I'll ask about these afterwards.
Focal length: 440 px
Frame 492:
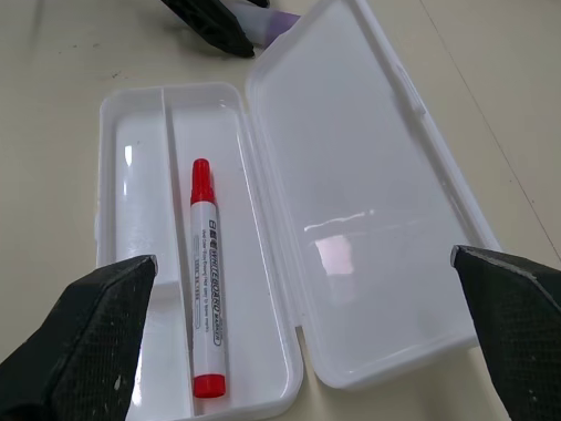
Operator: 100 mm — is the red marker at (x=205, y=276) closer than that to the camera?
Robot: no
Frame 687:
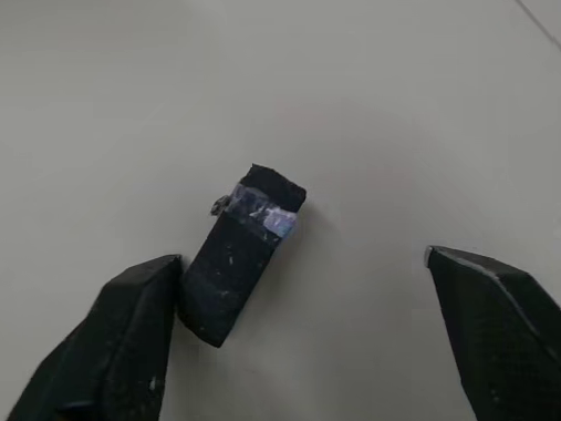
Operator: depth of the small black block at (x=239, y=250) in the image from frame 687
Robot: 90 mm
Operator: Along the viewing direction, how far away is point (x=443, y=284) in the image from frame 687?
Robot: 93 mm
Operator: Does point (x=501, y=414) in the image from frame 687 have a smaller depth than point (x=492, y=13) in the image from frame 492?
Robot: yes
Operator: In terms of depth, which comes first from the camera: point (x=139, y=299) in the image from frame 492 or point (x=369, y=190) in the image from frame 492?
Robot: point (x=139, y=299) in the image from frame 492
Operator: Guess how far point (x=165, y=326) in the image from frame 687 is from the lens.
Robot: 86 mm
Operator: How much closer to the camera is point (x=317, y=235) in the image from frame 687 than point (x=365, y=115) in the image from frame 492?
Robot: 107 mm
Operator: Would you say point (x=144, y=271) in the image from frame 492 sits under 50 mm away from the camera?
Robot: no
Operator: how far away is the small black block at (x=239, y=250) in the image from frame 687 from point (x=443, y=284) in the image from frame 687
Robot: 44 mm
